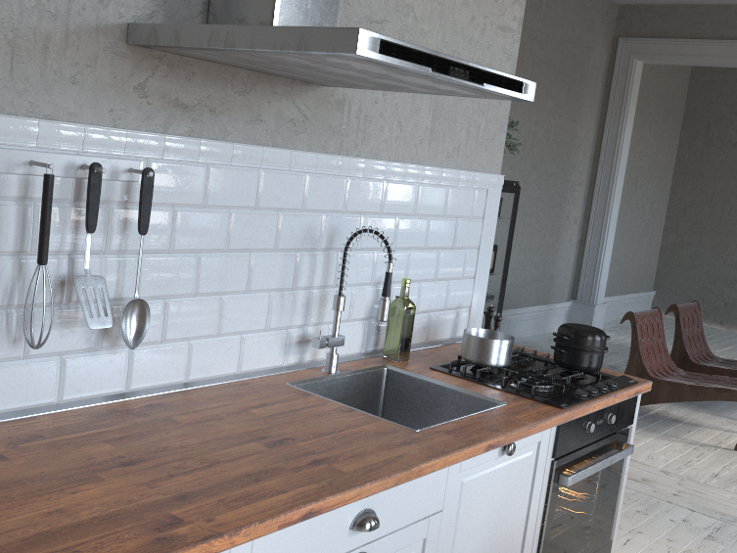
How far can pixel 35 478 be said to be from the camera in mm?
1644

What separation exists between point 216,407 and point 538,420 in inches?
35.5

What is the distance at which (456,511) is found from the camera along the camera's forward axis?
222cm

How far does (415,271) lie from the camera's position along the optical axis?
3.11 meters

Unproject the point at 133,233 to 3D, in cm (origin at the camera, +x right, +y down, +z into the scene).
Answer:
(-57, -11, 213)

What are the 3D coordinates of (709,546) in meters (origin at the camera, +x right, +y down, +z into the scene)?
(1.52, 1.21, 3.85)

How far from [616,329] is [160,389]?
7.74m

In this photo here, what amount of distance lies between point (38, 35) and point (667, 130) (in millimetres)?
9415

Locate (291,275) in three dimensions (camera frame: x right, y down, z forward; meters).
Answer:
(-0.23, 0.00, 2.60)

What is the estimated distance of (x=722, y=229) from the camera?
10267 mm

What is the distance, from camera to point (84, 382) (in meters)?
2.10

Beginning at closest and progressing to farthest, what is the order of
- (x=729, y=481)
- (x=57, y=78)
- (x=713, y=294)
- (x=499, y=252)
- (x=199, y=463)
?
1. (x=199, y=463)
2. (x=57, y=78)
3. (x=729, y=481)
4. (x=499, y=252)
5. (x=713, y=294)

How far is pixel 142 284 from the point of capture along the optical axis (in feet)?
7.15

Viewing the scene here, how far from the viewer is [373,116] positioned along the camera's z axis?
2.83m

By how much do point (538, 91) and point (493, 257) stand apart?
6.83ft

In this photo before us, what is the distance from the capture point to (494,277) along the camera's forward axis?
6.40 metres

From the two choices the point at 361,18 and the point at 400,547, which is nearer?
the point at 400,547

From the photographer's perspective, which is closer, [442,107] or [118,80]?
[118,80]

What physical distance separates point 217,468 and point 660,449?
403 cm

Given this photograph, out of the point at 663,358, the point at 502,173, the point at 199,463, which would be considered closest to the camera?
the point at 199,463

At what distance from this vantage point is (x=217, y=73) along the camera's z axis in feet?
7.53

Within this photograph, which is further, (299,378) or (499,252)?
(499,252)

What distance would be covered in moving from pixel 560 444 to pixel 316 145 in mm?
1172
